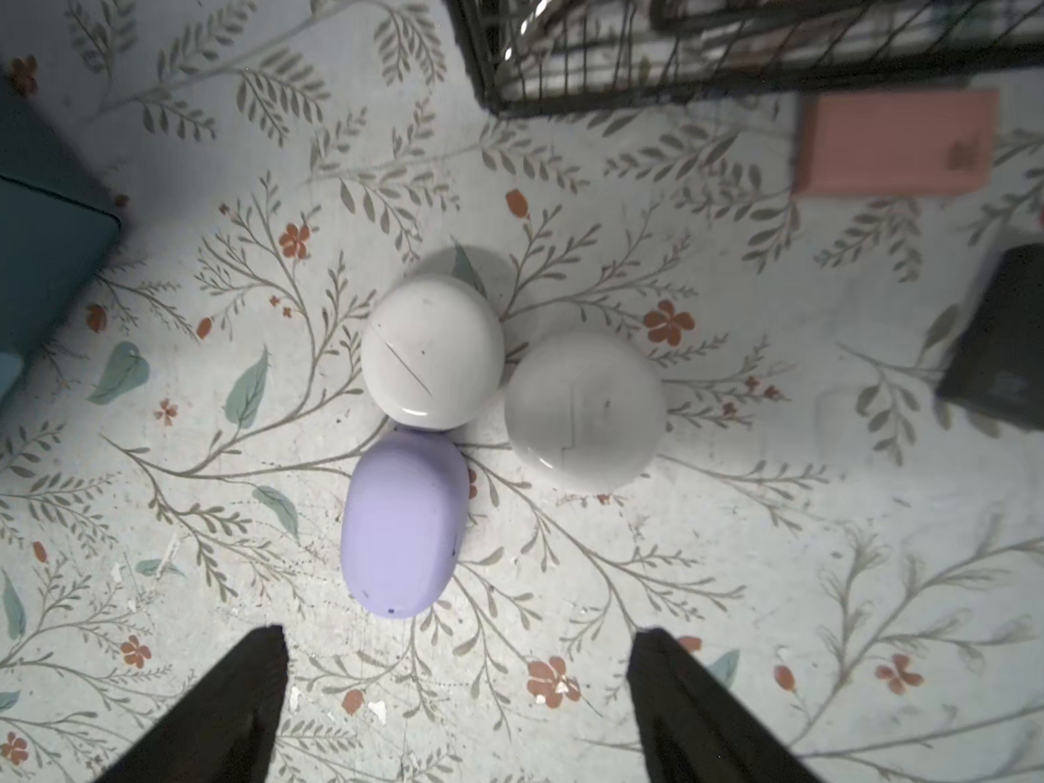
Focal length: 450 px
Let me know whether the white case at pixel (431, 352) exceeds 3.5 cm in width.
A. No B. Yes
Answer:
B
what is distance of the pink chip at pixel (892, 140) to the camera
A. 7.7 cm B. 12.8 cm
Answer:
B
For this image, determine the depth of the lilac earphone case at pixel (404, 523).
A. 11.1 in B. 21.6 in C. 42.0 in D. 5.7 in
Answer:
D
